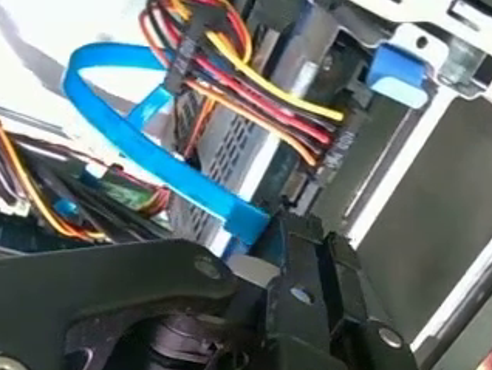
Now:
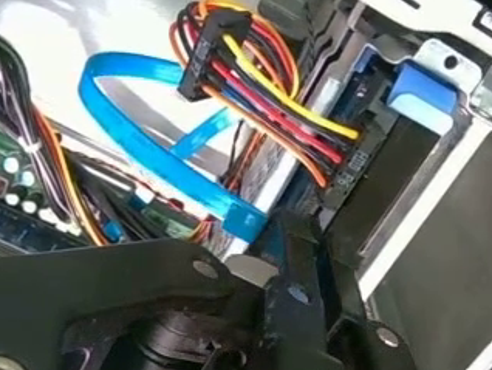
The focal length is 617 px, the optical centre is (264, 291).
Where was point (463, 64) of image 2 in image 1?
[433, 43]
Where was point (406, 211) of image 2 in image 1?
[382, 175]
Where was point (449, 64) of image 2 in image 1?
[420, 44]
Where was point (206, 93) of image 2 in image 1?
[189, 86]
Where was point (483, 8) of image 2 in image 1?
out of view
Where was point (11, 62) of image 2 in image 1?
out of view
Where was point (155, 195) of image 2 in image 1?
[107, 169]
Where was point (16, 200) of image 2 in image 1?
out of view
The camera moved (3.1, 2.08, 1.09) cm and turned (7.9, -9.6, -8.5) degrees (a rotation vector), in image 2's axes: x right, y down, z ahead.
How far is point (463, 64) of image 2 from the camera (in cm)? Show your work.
In image 1: (433, 43)
Lens distortion: small
With the camera's turn undone = (433, 43) rotated by (-7.9, 9.6, 8.5) degrees = (571, 160)
Parallax in x = 571 − 463 = 108 px
Pixels from centre = 571 − 264 = 307 px
Depth = (focal length × move right − pixels from centre × move ahead) ÷ parallax = (617 × 3.1 − 307 × 1.09) ÷ 108 = (1912.7 − 334.63) ÷ 108 = 1578.07 ÷ 108 = 14.6 cm
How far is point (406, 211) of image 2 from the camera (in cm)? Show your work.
In image 1: (382, 175)
Lens distortion: small
With the camera's turn undone = (382, 175) rotated by (-7.9, 9.6, 8.5) degrees = (501, 285)
Parallax in x = 501 − 406 = 95 px
Pixels from centre = 501 − 264 = 237 px
Depth = (focal length × move right − pixels from centre × move ahead) ÷ parallax = (617 × 3.1 − 237 × 1.09) ÷ 95 = (1912.7 − 258.33) ÷ 95 = 1654.37 ÷ 95 = 17.4 cm
